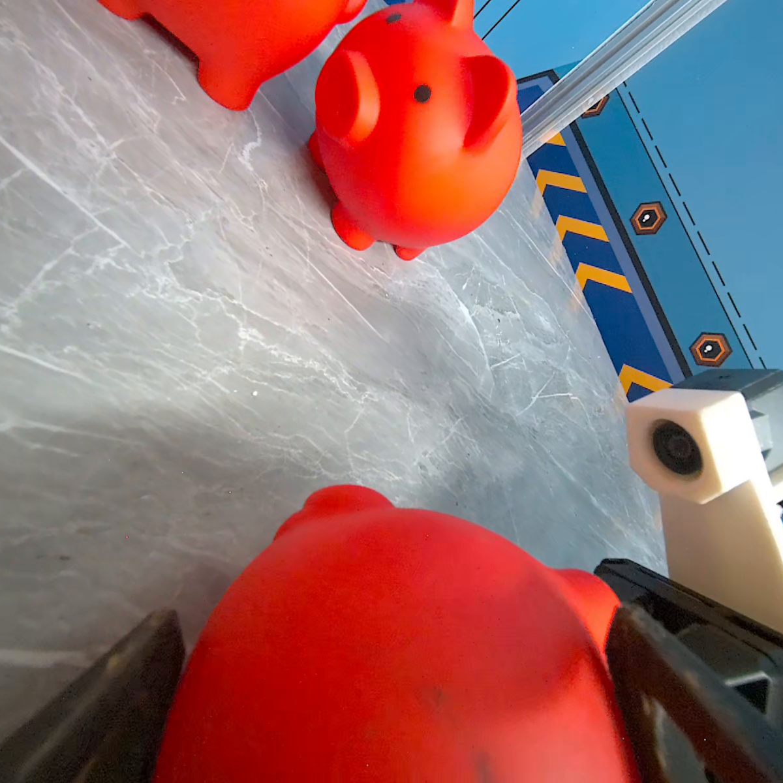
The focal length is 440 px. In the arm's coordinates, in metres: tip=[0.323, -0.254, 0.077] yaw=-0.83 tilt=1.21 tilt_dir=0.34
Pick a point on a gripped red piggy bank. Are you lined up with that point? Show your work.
Gripped red piggy bank: pixel (400, 654)
Where the gripper would land if it went straight down: (398, 633)
Error right in the picture ≈ -0.018 m
Error up in the picture ≈ -0.005 m
Picture right, in the arm's axes = (cos(yaw), sin(yaw)) = (cos(-0.83), sin(-0.83)) = (0.675, -0.738)
Picture up, in the arm's axes = (-sin(yaw), cos(yaw)) = (0.738, 0.675)
Move = error right · picture right + error up · picture up = -0.018 · (0.675, -0.738) + (-0.005) · (0.738, 0.675) = (-0.016, 0.010) m
Goal = tip + move = (0.323, -0.254) + (-0.016, 0.010) = (0.307, -0.244) m
Distance to move = √((-0.016)² + 0.010²) = 0.019 m
Lined up (within 0.02 m)? 0.019 < 0.02, so yes
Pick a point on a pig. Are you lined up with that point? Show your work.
Pig: pixel (248, 39)
Where the gripper would land if it went straight down: (398, 633)
Error right in the picture ≈ -0.062 m
Error up in the picture ≈ 0.205 m
Picture right, in the arm's axes = (cos(yaw), sin(yaw)) = (cos(-0.83), sin(-0.83)) = (0.675, -0.738)
Picture up, in the arm's axes = (-sin(yaw), cos(yaw)) = (0.738, 0.675)
Move = error right · picture right + error up · picture up = -0.062 · (0.675, -0.738) + 0.205 · (0.738, 0.675) = (0.109, 0.184) m
Goal = tip + move = (0.323, -0.254) + (0.109, 0.184) = (0.432, -0.070) m
Distance to move = √(0.109² + 0.184²) = 0.214 m
Lined up (within 0.02 m)? 0.214 ≥ 0.02, so no
